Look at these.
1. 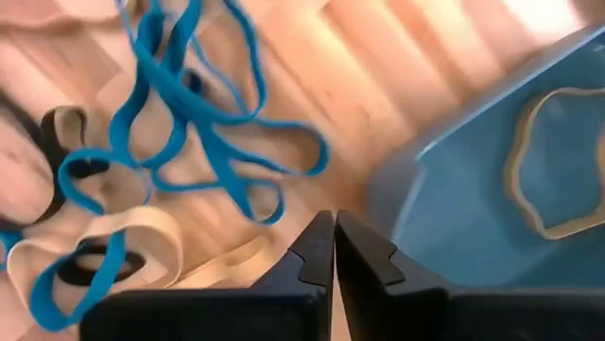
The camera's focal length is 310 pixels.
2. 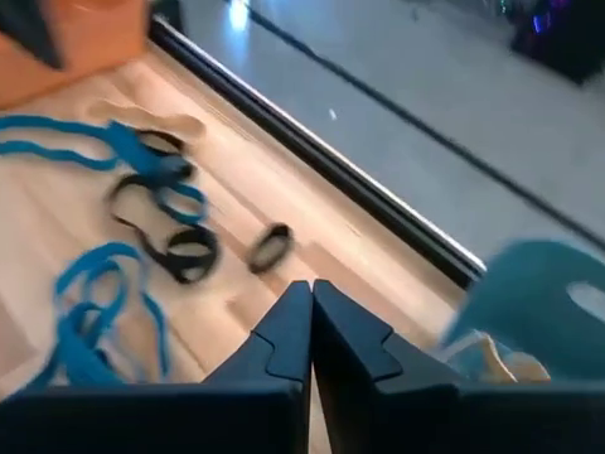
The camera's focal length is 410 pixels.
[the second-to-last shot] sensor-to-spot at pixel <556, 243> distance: 26.8cm
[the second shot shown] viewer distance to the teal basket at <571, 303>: 31.4cm
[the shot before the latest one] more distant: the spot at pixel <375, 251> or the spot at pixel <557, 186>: The spot at pixel <557, 186>
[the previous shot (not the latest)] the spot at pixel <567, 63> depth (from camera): 24.2cm
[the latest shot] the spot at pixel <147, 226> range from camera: 38.8cm
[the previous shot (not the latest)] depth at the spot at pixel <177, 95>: 19.5cm
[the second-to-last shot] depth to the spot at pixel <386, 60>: 23.8cm
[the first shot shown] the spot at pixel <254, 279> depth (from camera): 25.6cm
